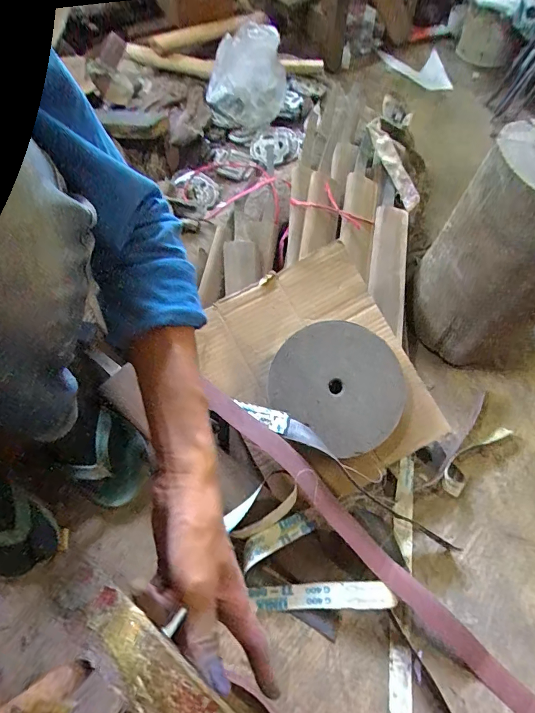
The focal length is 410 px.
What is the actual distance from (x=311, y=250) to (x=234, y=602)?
49.2 cm

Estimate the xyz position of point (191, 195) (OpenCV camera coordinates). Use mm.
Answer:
(-136, -288, 727)

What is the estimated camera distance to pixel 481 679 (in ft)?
1.63

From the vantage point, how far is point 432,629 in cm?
51.3

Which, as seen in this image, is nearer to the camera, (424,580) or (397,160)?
(424,580)

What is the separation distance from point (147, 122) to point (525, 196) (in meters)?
0.64

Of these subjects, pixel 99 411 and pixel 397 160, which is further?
pixel 397 160

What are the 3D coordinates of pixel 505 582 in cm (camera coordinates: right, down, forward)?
(32.3, 30.7, 55.3)

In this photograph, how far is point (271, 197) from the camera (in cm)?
70.5

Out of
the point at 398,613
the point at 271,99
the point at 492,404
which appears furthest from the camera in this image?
the point at 271,99

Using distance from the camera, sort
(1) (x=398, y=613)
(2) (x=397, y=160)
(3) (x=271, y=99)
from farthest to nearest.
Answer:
(3) (x=271, y=99) > (2) (x=397, y=160) > (1) (x=398, y=613)

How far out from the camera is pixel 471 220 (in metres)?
0.58

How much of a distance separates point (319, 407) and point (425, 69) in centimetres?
107.7

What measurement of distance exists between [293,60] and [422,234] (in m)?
0.55

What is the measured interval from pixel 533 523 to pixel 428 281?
1.284ft

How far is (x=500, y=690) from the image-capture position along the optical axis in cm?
49.3

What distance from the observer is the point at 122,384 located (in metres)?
0.59

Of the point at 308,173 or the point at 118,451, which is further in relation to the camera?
the point at 308,173

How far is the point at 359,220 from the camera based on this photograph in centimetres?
68.8

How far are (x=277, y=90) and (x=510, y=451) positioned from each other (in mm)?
796

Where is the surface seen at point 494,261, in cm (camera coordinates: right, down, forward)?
(30.8, -12.9, 55.3)

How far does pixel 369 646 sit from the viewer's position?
0.51 meters

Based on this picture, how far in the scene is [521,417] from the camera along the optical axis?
65.6 centimetres
